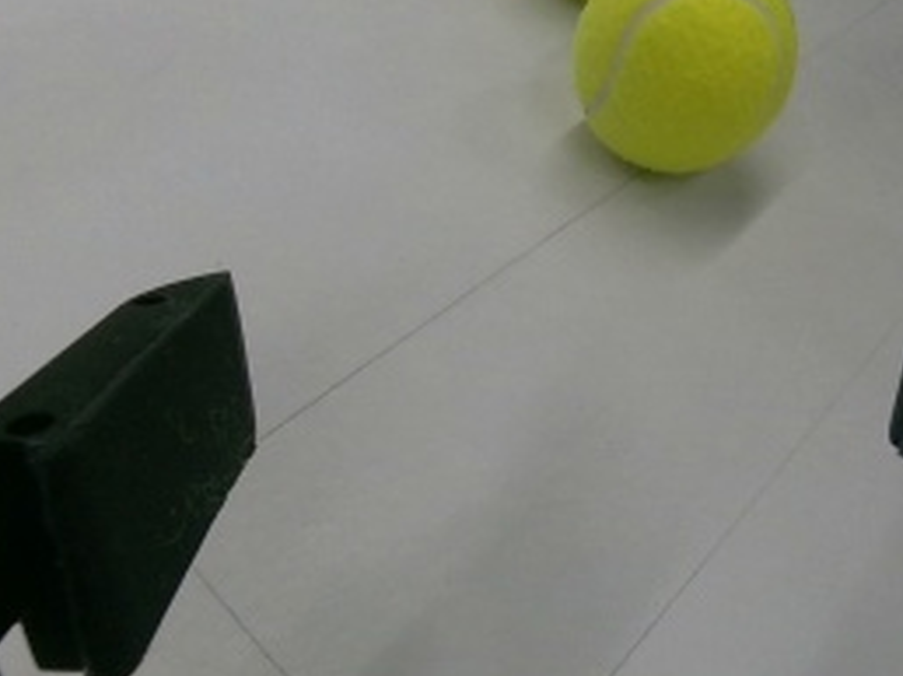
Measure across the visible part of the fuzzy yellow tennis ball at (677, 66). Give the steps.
Actual size: about 6.2 cm
Endpoints: (575, 66), (796, 66)
Size in pixels = 796 - 575 = 221 px
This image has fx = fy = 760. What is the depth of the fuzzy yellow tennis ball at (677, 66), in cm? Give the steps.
Distance = focal length * actual size / size in pixels = 760 * 6.2 / 221 = 21.3 cm
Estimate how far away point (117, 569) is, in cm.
6.8
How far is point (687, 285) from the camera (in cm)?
21.8
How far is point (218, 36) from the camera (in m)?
0.264
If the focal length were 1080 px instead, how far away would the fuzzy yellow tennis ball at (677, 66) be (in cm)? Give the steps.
Distance = focal length * actual size / size in pixels = 1080 * 6.2 / 221 = 30.3 cm
